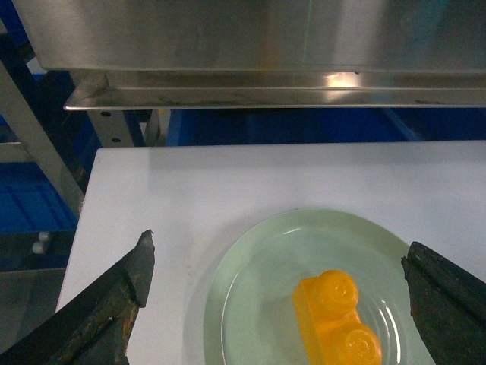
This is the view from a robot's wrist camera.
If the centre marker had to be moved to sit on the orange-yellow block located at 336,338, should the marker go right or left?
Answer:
right
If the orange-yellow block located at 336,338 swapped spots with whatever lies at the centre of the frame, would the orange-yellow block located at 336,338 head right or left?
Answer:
left
